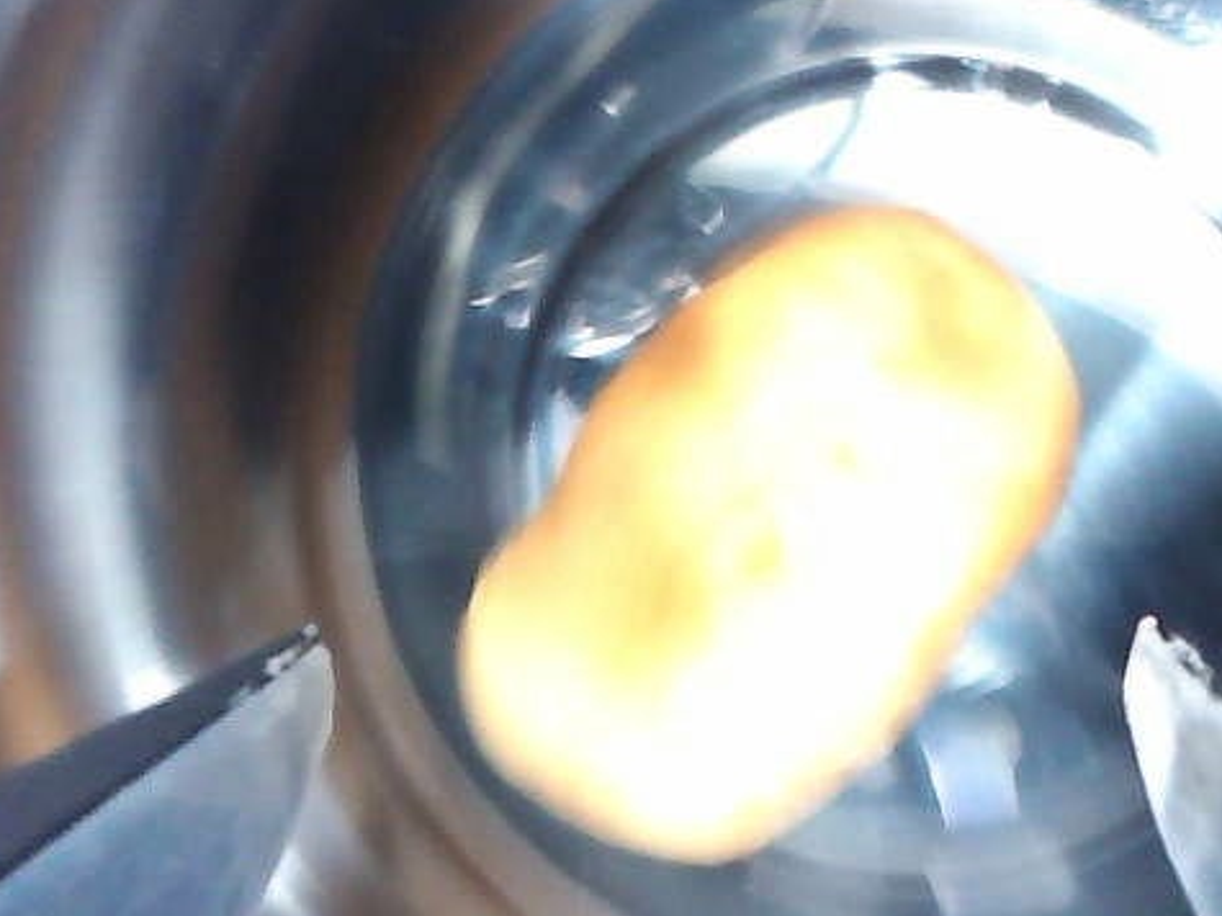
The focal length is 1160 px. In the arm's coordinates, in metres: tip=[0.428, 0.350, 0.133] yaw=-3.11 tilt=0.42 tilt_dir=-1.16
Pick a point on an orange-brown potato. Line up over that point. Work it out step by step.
Orange-brown potato: at (773, 523)
Going straight down, the gripper lands at: (767, 710)
Offset right in the picture ≈ 0.001 m
Offset up in the picture ≈ 0.020 m
Picture right, in the arm's axes = (cos(yaw), sin(yaw)) = (cos(-3.11), sin(-3.11)) = (-1.000, -0.032)
Picture up, in the arm's axes = (-sin(yaw), cos(yaw)) = (0.032, -1.000)
Move = offset right × picture right + offset up × picture up = 0.001 × (-1.000, -0.032) + 0.020 × (0.032, -1.000) = (0.000, -0.020) m
Target = tip + move = (0.428, 0.350) + (0.000, -0.020) = (0.428, 0.330) m
Distance to move = √(0.000² + (-0.020)²) = 0.02000 m
Lined up to begin with (within 0.02 m)? 0.02000 ≥ 0.02, so no
